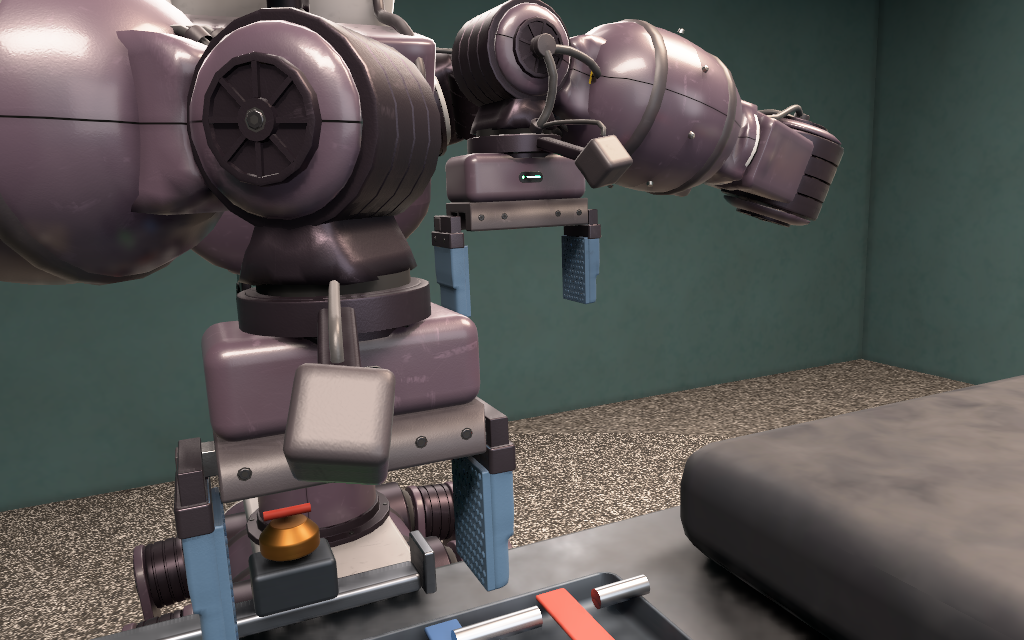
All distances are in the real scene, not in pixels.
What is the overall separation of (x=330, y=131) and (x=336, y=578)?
32.1cm

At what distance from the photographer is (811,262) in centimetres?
394.2

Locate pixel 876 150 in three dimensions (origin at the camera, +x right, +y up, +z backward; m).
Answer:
(2.024, 0.941, -3.979)

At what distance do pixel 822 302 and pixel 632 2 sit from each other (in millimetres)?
1954

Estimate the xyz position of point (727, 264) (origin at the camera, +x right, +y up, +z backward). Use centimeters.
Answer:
(111.4, 28.7, -370.4)

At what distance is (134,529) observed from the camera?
7.720 feet

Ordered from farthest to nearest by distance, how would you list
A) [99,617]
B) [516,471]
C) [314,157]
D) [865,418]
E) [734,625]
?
[516,471] → [99,617] → [865,418] → [734,625] → [314,157]

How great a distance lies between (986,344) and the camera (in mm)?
3535

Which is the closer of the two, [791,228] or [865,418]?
[865,418]

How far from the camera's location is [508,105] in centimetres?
50.2

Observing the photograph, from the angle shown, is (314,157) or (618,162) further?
(618,162)

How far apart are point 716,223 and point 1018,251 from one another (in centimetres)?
137.2

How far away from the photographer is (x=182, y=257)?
2.651 metres

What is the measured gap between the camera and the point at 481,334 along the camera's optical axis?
3192mm

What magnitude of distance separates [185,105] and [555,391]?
3192mm

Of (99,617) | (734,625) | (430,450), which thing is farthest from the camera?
(99,617)

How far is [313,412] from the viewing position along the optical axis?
6.50 inches

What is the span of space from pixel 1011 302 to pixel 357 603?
12.650 ft

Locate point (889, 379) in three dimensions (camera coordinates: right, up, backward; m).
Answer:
(1.983, -0.313, -3.764)

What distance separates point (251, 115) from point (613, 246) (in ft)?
10.661

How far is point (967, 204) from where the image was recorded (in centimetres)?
354.8

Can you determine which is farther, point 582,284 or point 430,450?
point 582,284

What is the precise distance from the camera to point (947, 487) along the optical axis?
1.379 ft
